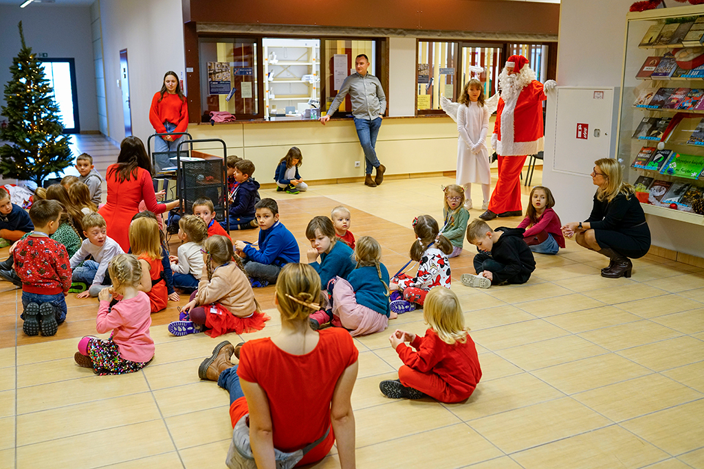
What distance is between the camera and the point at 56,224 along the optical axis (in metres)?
4.46

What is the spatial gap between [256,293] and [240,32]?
5.59 meters

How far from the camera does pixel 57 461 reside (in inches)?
111

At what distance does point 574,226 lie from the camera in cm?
566

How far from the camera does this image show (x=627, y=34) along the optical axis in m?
6.00

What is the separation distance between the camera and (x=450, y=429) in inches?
122

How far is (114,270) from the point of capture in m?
3.59

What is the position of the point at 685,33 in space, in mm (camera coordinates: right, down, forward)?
(2931, -1763, 5590)

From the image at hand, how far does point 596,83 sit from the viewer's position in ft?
21.8

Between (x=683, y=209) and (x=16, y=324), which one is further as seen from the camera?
(x=683, y=209)

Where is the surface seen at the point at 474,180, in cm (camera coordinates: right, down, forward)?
(167, -74, 872)

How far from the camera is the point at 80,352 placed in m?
3.79

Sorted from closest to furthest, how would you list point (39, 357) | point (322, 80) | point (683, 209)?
point (39, 357)
point (683, 209)
point (322, 80)

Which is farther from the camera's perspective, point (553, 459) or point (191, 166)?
point (191, 166)

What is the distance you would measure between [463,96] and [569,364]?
5594mm

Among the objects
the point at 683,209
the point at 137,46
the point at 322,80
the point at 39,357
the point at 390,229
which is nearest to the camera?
the point at 39,357

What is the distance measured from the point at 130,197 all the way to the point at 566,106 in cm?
461

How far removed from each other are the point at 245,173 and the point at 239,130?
8.87ft

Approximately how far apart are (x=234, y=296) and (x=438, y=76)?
8.05 m

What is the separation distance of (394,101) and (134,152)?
19.5ft

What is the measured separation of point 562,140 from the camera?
23.0ft

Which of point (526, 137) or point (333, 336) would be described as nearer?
point (333, 336)

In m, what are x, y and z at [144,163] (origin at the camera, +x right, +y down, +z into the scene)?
(-1.91, -0.65, 5.84)
